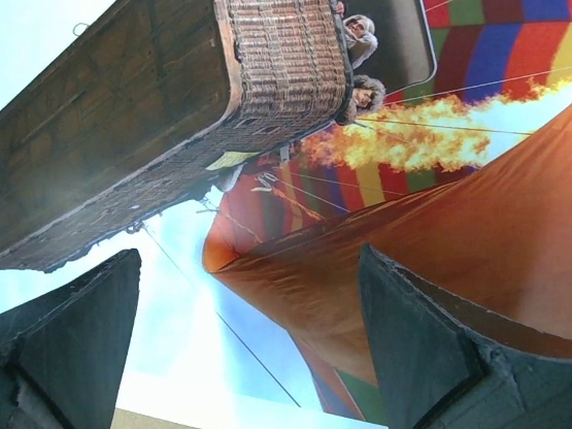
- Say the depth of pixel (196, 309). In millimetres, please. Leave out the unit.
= 173
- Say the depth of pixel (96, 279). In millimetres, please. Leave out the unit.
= 108
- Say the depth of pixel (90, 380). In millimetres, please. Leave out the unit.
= 100
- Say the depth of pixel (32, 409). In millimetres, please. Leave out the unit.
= 73
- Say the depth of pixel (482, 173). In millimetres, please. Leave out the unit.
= 147
